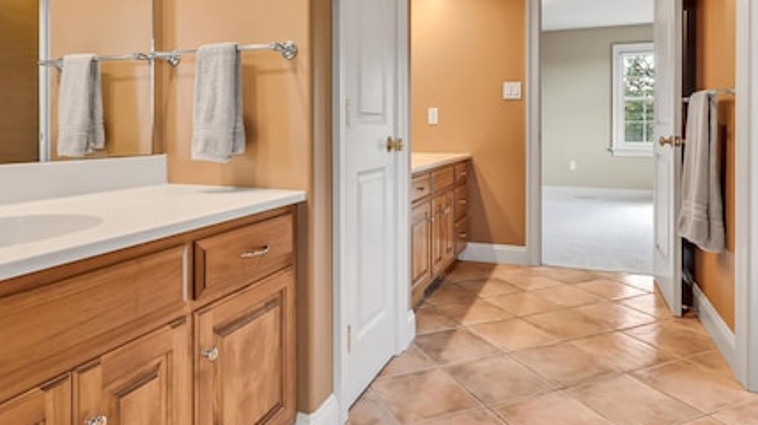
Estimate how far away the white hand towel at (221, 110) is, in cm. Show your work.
Edges: (218, 43), (218, 162)
True size ≈ 35.5 cm
Size in the image = 162 - 43 = 119 px
Focal length ≈ 530 px
Distance = focal length × true size / size in the image = 530 × 35.5 / 119 = 158.1 cm
